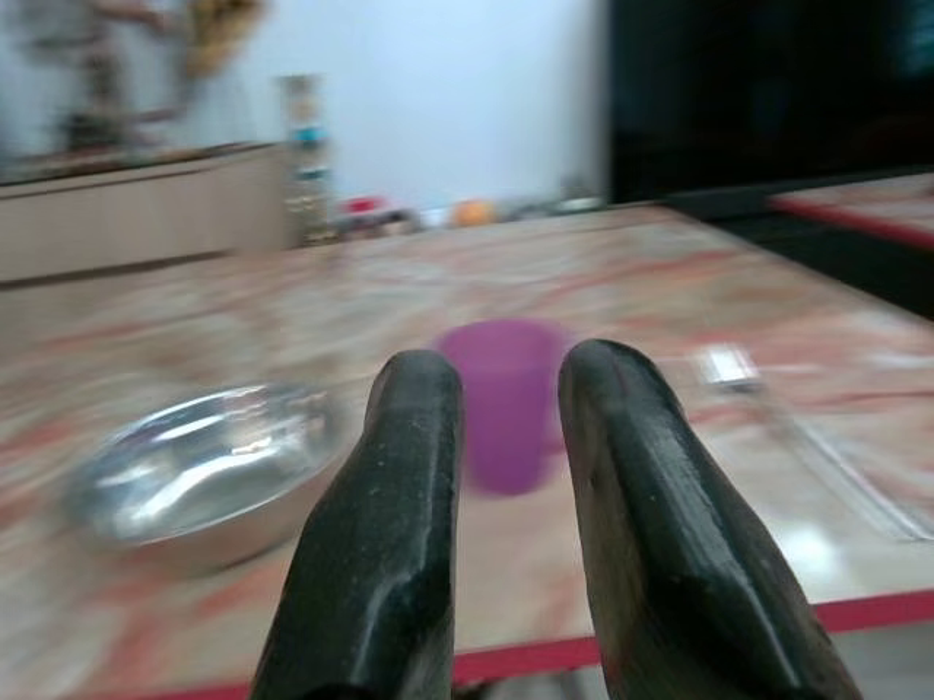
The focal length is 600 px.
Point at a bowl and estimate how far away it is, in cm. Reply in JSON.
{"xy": [206, 467], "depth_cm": 33.3}
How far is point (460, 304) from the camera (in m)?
0.64
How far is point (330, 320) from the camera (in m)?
0.64
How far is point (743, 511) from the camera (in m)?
0.06
